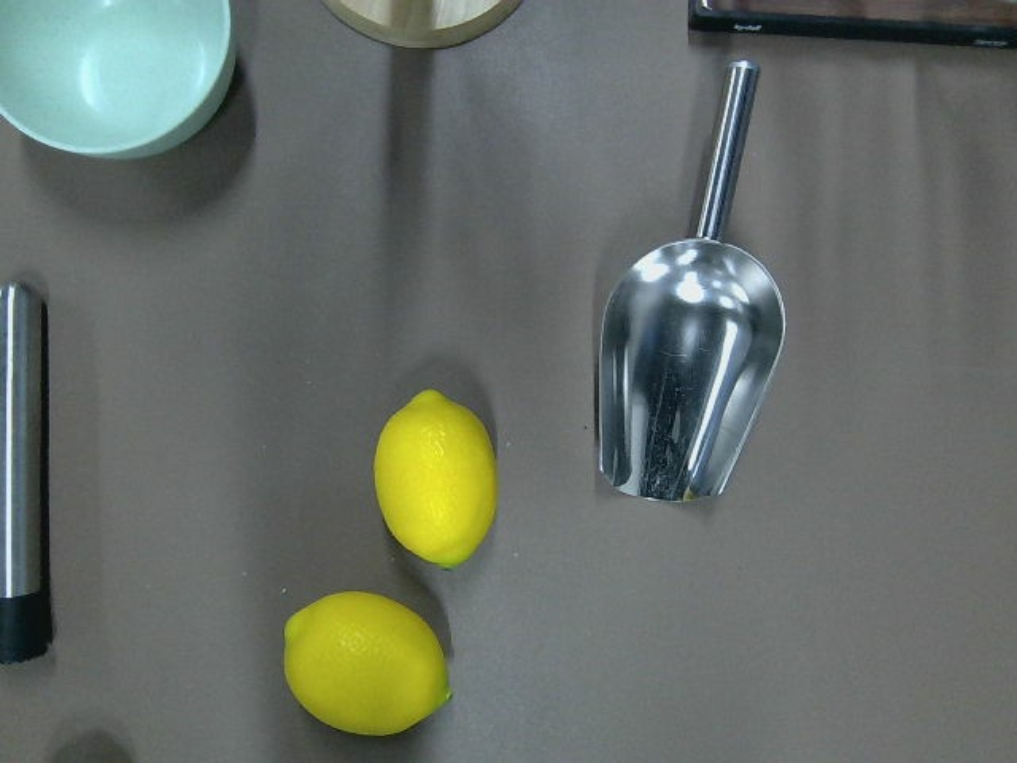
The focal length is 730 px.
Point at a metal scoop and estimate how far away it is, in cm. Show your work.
Position in the image: (693, 318)
Endpoints: (639, 261), (783, 309)
Span in the image = sqrt((783 - 639)^2 + (309 - 261)^2) = 152 px
Physical span ≈ 8.0 cm
Distance = focal length * physical span / span in the image = 730 * 8.0 / 152 = 38.4 cm
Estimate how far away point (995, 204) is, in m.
0.435
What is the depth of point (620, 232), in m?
0.431
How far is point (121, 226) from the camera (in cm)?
42.6
